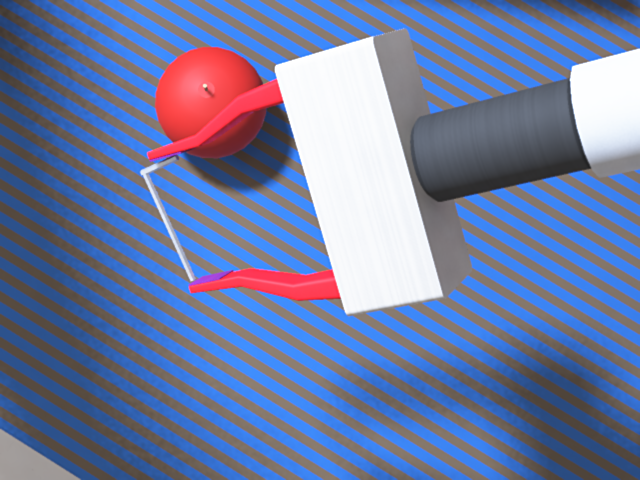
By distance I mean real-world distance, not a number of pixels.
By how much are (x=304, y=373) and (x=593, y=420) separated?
20.5 cm

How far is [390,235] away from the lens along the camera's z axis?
1.668 ft

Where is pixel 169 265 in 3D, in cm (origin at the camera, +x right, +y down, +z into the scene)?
(-10.7, 1.8, 80.3)

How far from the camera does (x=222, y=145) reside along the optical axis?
0.762 metres

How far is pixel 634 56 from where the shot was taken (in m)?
0.465

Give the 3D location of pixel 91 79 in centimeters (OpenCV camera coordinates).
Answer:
(-16.6, -11.6, 81.9)

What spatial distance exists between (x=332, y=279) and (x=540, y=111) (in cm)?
13.1

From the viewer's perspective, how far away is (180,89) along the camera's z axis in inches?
29.51

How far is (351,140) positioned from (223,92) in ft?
0.857

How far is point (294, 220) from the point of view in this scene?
80.7cm

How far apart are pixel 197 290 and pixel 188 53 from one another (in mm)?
245

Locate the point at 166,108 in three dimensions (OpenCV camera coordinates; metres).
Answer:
(-0.103, -0.088, 0.756)

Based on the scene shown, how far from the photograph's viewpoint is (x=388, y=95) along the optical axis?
494 mm

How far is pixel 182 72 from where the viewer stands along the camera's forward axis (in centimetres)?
75.3

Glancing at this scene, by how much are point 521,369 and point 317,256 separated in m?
0.164

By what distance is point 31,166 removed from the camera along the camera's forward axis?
811 mm

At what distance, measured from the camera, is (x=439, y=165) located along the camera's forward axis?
0.497 metres

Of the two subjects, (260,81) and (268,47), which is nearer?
(260,81)

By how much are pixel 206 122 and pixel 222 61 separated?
0.043 metres
